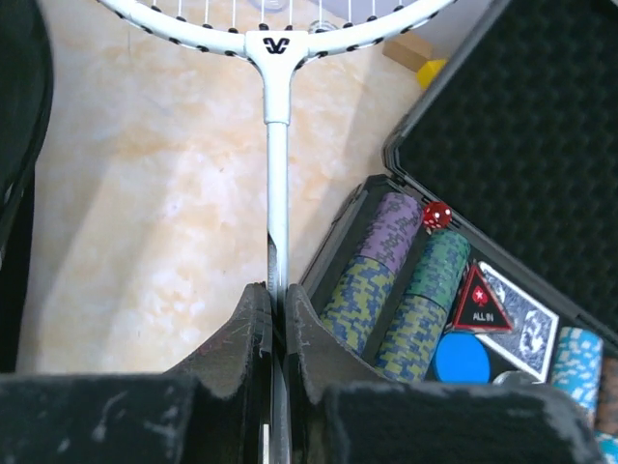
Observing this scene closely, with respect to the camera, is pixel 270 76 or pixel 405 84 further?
pixel 405 84

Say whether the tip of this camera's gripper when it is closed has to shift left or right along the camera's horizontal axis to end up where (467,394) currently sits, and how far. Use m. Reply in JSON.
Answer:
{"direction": "right", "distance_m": 0.023}

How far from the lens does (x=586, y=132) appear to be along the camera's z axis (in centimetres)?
37.8

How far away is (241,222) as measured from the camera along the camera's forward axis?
1.163 ft

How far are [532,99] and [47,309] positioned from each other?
16.57 inches

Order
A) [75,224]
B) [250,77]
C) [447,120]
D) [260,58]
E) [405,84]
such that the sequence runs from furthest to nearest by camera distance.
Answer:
[405,84]
[250,77]
[447,120]
[75,224]
[260,58]

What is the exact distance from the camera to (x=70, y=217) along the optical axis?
11.89 inches

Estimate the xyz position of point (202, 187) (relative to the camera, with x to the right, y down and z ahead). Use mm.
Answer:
(-91, -38, 350)

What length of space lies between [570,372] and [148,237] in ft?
1.203

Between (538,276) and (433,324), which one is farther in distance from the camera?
(538,276)

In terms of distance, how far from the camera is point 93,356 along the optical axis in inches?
11.02

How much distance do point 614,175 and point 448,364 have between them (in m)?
0.239

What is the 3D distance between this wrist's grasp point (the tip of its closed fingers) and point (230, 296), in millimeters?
192

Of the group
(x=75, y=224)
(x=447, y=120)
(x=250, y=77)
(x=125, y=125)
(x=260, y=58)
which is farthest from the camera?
(x=250, y=77)

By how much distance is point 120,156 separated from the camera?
1.086 feet

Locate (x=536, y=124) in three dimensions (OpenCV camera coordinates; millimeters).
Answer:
(200, -95, 376)

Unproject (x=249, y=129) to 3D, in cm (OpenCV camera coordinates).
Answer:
(-5.6, -9.6, 38.7)

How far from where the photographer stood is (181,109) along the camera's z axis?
365 millimetres

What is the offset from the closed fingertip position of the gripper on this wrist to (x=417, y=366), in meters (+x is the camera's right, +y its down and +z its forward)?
(0.087, 0.073, 0.149)

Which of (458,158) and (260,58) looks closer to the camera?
(260,58)

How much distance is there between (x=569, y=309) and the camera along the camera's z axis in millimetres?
395

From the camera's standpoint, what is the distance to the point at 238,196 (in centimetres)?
36.0

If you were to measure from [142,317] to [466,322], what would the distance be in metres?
0.246

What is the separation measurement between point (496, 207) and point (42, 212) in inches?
14.97

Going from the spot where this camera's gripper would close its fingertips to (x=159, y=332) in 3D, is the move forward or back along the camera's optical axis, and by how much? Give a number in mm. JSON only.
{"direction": "forward", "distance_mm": 153}

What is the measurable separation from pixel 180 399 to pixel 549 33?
423mm

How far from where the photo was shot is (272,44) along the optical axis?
0.423 ft
